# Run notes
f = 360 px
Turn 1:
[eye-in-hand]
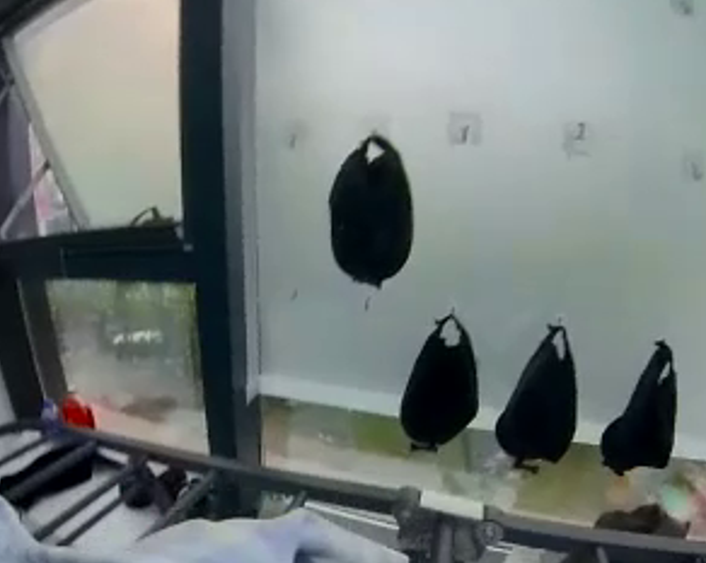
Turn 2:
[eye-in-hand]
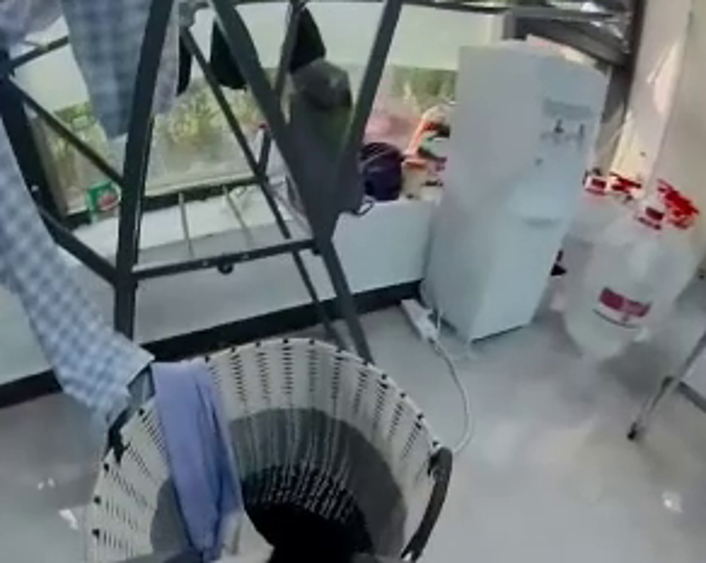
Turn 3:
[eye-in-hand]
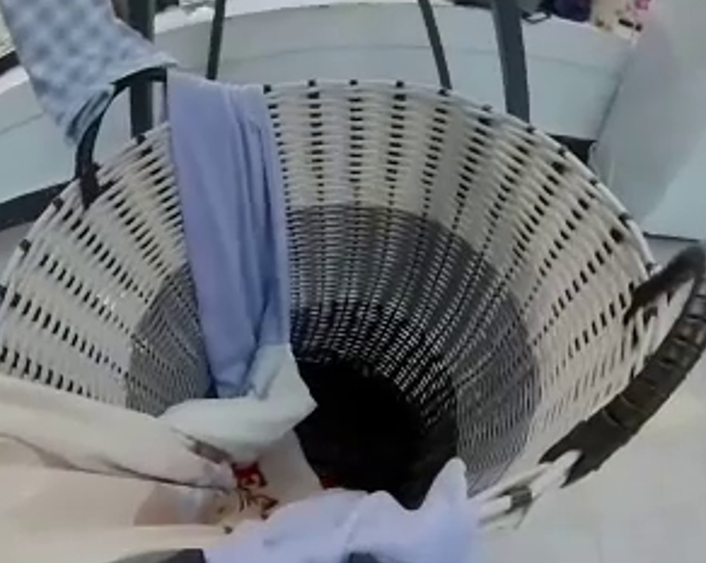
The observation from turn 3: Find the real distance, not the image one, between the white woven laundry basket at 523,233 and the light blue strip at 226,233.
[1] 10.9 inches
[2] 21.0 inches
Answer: [1]
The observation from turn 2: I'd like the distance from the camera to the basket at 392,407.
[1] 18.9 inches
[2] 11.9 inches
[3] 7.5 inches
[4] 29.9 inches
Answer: [1]
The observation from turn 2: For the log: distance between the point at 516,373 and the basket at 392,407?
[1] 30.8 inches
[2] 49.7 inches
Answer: [1]
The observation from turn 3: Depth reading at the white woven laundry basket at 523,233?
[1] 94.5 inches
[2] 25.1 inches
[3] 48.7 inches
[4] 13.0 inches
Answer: [4]
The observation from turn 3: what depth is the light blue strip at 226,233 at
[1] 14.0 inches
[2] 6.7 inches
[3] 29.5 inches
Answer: [1]
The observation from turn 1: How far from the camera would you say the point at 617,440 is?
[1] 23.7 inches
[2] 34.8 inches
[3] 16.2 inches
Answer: [1]
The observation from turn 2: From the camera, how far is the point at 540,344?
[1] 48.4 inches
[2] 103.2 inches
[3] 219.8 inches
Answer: [1]
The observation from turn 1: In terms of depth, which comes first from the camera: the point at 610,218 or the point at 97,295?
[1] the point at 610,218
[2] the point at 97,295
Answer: [1]
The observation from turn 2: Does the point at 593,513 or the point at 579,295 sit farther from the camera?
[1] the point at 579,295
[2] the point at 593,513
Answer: [1]
